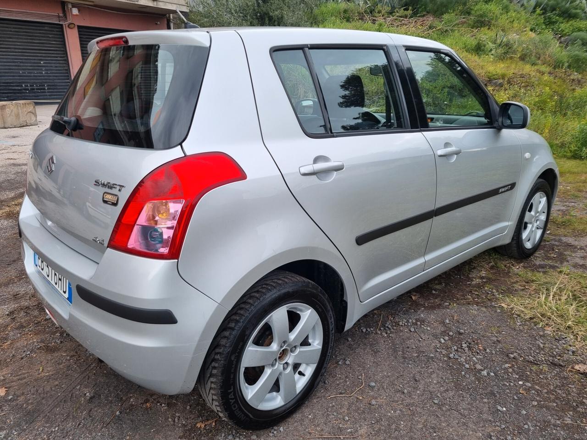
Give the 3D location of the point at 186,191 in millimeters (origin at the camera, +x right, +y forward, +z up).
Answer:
(-377, 1570, 99)

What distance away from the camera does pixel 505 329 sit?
9.17 feet

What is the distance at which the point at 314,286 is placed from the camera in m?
2.01

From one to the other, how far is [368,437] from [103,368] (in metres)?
1.41

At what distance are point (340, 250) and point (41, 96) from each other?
15074 mm

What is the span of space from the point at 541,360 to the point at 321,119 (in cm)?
183

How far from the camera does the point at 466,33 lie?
49.5ft

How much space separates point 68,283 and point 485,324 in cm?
242

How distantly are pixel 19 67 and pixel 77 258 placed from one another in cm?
1441

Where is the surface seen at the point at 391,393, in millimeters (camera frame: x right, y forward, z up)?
(494, 2236, -874)

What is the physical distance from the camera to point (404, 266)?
2.54m

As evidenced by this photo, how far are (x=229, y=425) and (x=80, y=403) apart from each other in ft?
2.42

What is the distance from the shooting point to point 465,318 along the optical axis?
2.91 m

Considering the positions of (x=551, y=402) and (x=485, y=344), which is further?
(x=485, y=344)

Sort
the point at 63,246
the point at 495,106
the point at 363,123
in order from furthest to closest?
the point at 495,106, the point at 363,123, the point at 63,246

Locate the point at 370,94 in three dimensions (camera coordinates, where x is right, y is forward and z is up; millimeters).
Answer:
(425, 2447, 692)

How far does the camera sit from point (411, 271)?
8.49 ft

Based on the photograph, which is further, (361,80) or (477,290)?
(477,290)

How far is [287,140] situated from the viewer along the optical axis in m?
1.90

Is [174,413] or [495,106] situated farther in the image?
[495,106]

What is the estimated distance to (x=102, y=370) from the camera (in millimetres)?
2352

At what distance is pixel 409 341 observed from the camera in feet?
8.73

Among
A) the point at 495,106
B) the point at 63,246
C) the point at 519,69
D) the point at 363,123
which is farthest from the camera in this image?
the point at 519,69
